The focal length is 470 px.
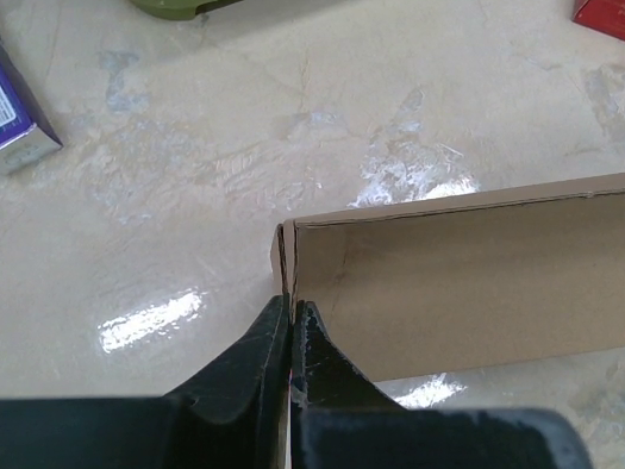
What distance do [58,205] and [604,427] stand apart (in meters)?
0.445

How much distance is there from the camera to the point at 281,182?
365mm

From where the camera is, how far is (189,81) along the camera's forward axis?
375 mm

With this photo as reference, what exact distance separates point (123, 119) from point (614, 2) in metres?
0.414

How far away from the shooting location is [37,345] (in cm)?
33.1

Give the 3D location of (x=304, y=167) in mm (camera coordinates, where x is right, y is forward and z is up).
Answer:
(-7, 368, 53)

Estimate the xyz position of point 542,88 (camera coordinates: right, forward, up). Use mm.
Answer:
(198, 394, 126)

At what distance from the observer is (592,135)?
0.389 m

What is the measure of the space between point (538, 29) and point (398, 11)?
12.7cm

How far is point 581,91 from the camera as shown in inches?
15.60

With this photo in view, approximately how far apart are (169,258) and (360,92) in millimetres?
203

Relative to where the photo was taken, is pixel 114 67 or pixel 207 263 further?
pixel 114 67

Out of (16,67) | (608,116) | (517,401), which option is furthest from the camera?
(608,116)

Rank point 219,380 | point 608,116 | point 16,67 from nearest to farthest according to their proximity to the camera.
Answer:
point 219,380 → point 16,67 → point 608,116

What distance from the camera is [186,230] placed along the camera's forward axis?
353 mm

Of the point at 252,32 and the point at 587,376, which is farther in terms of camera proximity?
the point at 252,32

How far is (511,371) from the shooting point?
34.8 cm

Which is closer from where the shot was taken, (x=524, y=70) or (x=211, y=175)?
(x=211, y=175)

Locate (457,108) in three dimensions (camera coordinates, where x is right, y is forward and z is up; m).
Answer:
(0.122, 0.386, 0.105)

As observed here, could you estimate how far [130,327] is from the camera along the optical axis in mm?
337

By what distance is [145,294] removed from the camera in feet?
1.124

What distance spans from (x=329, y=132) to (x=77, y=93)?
0.202m

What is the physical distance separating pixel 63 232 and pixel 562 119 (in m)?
0.413
